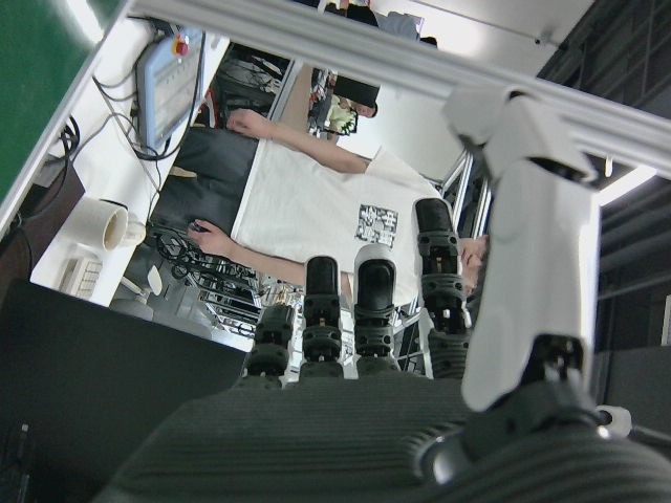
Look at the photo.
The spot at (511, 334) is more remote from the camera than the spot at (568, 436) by 0.8 inches.
